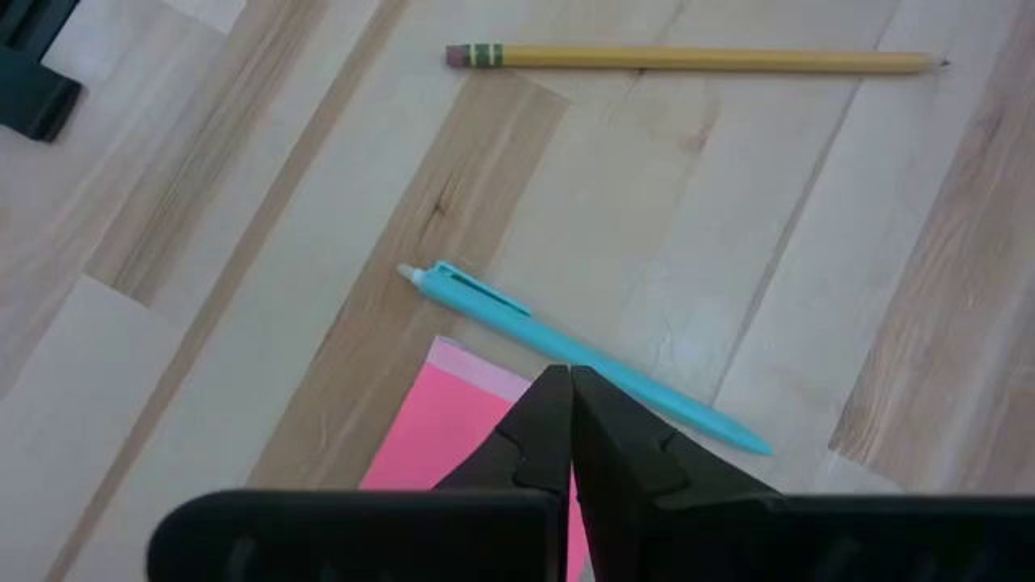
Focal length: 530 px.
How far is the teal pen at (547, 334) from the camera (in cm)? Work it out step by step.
Real span ≈ 13.8 cm
Endpoints: (412, 267), (765, 443)
Span in the image = √((765 − 412)² + (443 − 267)²) = 394 px
Distance from the camera = focal length × real span ÷ span in the image = 530 × 13.8 ÷ 394 = 18.6 cm
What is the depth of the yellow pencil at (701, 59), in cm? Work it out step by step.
Real span ≈ 19.3 cm
Endpoints: (447, 55), (946, 63)
Span in the image = √((946 − 447)² + (63 − 55)²) = 499 px
Distance from the camera = focal length × real span ÷ span in the image = 530 × 19.3 ÷ 499 = 20.5 cm
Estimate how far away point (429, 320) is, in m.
0.188
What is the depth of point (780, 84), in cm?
20.0
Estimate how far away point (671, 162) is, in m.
0.196
